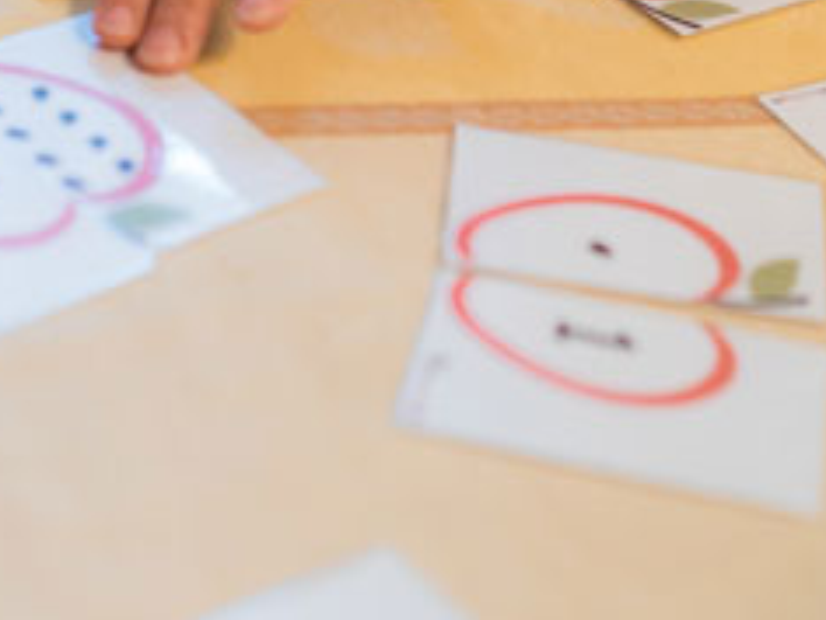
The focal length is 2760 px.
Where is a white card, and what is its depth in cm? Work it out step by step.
Location: (621, 390)
Edge pixels: (418, 345), (824, 436)
Span in pixels = √((824 − 418)² + (436 − 345)²) = 416 px
Physical span ≈ 11.5 cm
Depth = focal length × physical span ÷ span in pixels = 2760 × 11.5 ÷ 416 = 76.3 cm
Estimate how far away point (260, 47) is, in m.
0.905
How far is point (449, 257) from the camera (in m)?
0.806
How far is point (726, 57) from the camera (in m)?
0.931
